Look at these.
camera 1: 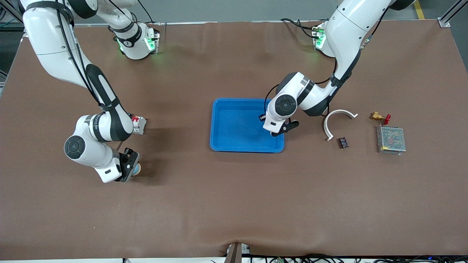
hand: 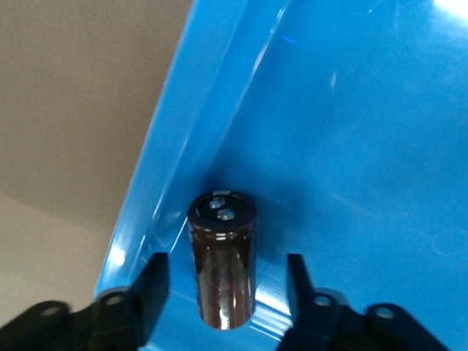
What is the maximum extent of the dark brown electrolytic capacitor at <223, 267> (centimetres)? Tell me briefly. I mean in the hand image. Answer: close to 6cm
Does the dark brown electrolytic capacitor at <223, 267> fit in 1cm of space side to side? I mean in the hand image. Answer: No.
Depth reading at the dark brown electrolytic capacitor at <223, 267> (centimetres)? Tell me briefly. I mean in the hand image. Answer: The depth is 13cm.
